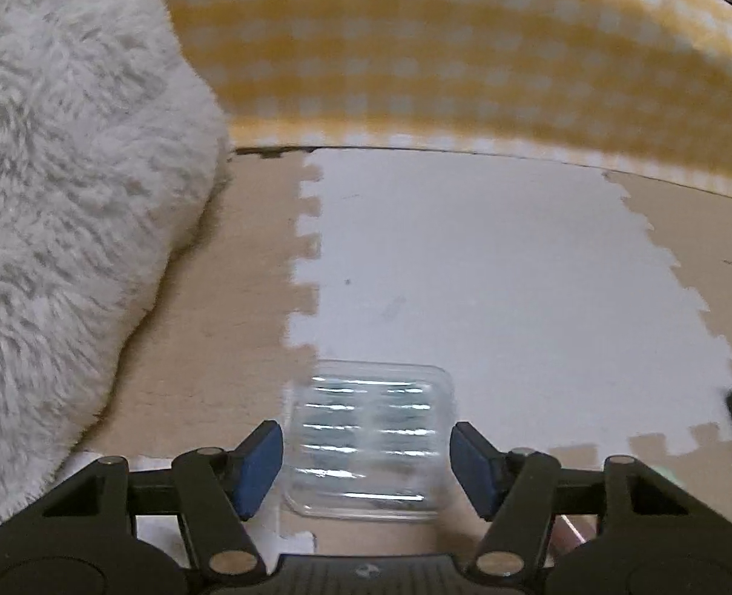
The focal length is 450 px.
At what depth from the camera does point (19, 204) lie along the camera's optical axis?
135 mm

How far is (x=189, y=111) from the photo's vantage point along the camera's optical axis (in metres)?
0.24

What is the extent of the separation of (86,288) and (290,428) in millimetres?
111

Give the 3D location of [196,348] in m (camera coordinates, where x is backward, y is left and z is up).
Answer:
(-0.226, 0.089, -0.026)

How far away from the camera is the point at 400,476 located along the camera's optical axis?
18.3 centimetres

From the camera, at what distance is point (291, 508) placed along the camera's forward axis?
0.17 metres

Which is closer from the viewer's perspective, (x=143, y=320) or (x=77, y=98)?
(x=77, y=98)

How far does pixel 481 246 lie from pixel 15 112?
0.913 feet

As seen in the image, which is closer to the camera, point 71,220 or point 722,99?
point 71,220

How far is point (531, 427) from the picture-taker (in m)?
0.20

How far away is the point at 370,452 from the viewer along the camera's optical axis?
7.52 inches

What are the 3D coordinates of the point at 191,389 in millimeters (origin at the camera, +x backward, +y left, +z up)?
(-208, 86, -44)

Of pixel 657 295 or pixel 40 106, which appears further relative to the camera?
pixel 657 295

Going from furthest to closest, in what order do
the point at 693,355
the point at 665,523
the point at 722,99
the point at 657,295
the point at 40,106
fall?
the point at 722,99
the point at 657,295
the point at 693,355
the point at 40,106
the point at 665,523

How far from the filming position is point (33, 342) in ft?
0.46

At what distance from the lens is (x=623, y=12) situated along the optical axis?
263mm

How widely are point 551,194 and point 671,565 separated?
35.1cm

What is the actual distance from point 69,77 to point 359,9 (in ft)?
0.71

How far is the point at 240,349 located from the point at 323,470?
0.261ft

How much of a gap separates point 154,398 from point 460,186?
27.1 centimetres

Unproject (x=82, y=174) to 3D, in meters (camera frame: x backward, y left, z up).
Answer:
(-0.161, 0.121, 0.054)

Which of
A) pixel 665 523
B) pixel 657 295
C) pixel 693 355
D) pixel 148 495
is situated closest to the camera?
pixel 665 523

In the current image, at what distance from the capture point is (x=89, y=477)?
8.0cm
